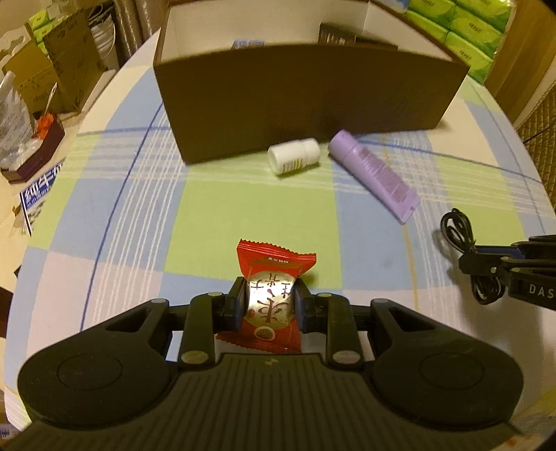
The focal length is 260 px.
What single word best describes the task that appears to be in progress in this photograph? Grasping
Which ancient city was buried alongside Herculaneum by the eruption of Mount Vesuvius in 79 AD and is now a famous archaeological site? The city was Pompeii.
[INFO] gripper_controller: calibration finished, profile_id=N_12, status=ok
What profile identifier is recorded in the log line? The recorded profile identifier is N_12.
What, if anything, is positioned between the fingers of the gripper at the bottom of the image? A red and white packet
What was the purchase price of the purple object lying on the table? Cannot be determined from the photograph
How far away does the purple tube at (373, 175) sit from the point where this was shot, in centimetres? 23.3 centimetres
